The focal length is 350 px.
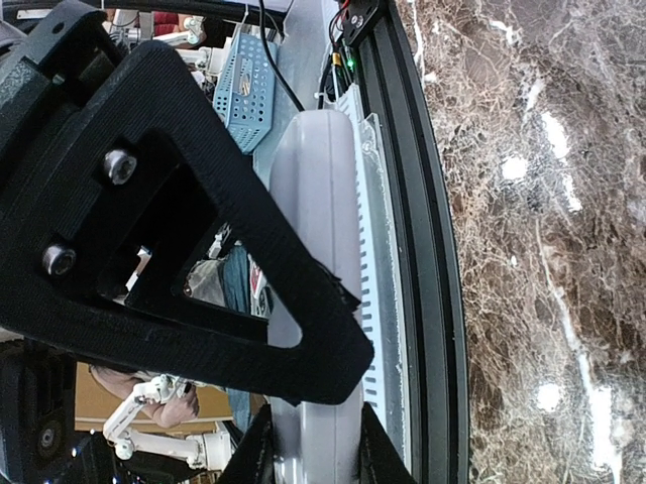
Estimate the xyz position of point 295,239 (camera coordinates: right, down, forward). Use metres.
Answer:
(-0.003, -0.001, 0.065)

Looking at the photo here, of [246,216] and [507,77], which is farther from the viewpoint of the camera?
[507,77]

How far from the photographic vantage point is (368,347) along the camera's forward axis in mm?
67

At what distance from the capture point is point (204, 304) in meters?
0.12

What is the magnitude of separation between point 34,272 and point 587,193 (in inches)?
7.54

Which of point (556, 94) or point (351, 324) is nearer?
point (351, 324)

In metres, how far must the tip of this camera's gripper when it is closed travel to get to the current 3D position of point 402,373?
0.16

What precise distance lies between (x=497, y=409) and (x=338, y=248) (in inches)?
6.24

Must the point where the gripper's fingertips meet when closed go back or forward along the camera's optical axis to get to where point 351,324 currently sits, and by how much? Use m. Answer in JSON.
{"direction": "back", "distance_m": 0.027}

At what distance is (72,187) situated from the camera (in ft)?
0.16

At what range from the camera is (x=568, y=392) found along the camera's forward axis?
0.12 meters

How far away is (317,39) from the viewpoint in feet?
1.38

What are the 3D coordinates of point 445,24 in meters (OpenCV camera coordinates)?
(0.095, -0.158, 0.203)

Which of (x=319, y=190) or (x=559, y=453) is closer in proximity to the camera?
(x=319, y=190)

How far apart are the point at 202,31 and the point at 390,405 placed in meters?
1.26

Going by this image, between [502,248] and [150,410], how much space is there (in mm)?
1104

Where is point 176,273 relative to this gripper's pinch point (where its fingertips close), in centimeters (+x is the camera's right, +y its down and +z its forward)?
(-5.1, -4.1, 2.7)

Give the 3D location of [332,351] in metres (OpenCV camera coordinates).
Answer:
(0.004, 0.021, 0.066)

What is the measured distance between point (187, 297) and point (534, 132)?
7.14 inches

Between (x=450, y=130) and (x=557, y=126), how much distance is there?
8.1cm

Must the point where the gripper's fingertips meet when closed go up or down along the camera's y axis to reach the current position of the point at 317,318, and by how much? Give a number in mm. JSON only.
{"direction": "up", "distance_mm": 37}

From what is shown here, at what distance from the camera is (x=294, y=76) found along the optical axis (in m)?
0.50

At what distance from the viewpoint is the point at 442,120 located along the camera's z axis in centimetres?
21.4

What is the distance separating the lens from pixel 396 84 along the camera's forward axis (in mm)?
262

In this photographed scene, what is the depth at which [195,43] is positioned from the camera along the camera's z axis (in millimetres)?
1066

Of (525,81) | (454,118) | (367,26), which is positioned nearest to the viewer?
(525,81)

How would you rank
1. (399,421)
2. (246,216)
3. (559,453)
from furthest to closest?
(399,421)
(559,453)
(246,216)
